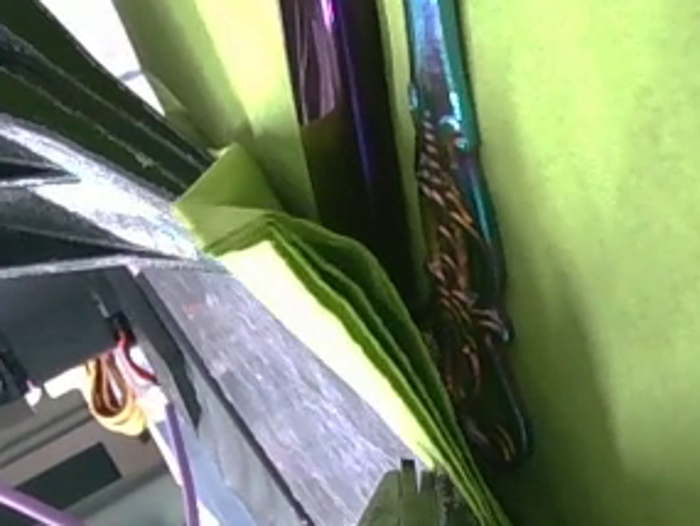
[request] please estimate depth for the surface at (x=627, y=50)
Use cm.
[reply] 7
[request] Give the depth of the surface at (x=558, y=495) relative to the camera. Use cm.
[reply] 13
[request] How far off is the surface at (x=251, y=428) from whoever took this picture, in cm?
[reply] 38
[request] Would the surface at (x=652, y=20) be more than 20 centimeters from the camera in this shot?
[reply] No.
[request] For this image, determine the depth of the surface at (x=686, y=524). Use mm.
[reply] 99
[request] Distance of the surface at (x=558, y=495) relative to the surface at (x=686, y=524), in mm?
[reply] 29
